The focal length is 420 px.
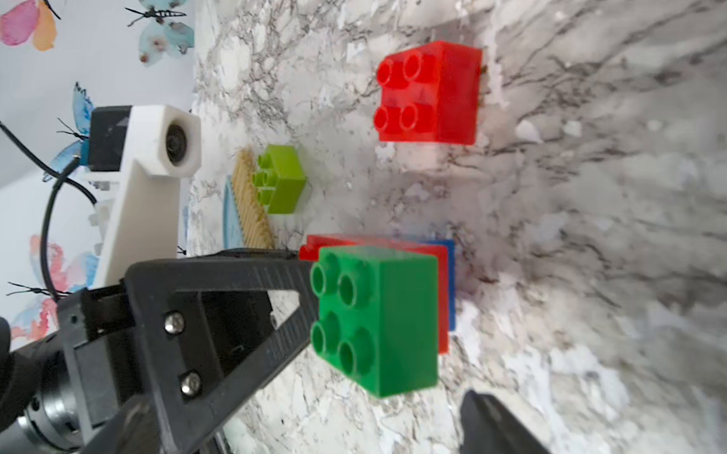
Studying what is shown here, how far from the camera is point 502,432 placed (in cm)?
9.2

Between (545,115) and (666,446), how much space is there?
0.08 metres

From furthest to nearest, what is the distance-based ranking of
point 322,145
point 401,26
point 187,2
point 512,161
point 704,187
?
point 187,2 → point 322,145 → point 401,26 → point 512,161 → point 704,187

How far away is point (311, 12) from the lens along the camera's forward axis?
254 millimetres

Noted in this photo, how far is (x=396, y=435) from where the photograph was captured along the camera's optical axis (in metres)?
0.20

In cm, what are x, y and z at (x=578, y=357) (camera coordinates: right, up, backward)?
(5.7, -3.2, -13.0)

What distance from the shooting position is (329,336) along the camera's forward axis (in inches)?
4.71

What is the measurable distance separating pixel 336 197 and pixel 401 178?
0.06 meters

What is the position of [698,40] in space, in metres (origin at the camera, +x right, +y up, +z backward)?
(0.073, 0.039, -0.103)

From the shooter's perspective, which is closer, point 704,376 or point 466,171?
point 704,376

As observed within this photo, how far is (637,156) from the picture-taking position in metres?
0.11

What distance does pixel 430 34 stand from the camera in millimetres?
170

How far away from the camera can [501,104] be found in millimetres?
145

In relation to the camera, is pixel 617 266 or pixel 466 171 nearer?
pixel 617 266

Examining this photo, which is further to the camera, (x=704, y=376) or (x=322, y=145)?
(x=322, y=145)

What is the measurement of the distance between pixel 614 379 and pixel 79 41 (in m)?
0.69

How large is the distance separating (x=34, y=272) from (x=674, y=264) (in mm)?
716

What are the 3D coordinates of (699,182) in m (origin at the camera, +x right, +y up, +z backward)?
(0.073, 0.010, -0.105)

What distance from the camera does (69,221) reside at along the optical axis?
22.50 inches

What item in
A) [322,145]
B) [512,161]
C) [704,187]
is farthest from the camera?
[322,145]

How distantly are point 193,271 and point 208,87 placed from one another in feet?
1.33

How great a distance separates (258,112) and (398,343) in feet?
0.90

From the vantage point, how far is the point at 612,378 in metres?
0.12
